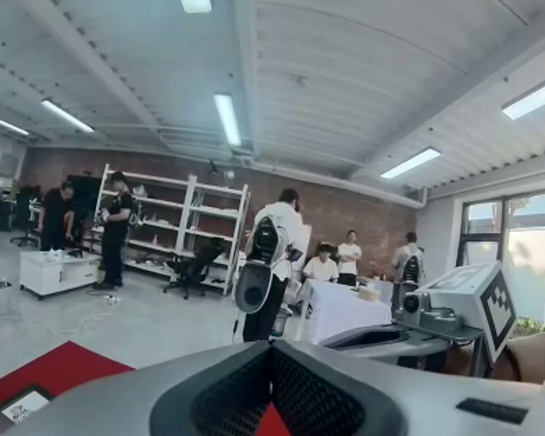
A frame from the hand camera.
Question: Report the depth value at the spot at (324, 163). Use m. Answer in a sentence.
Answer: The camera sees the spot at (324, 163) at a depth of 4.301m.

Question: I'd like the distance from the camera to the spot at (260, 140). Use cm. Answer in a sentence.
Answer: Along the camera's viewing axis, the spot at (260, 140) is 371.2cm out.

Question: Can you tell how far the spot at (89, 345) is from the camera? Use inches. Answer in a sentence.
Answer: The estimated depth of the spot at (89, 345) from the camera is 48.7in.

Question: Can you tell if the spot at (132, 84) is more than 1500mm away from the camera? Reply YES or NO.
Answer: YES

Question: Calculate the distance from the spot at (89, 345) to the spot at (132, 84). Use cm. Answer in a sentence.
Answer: The actual distance between the spot at (89, 345) and the spot at (132, 84) is close to 333.2cm.

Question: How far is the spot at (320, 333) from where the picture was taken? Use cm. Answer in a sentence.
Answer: The range from the camera to the spot at (320, 333) is 146.8cm.

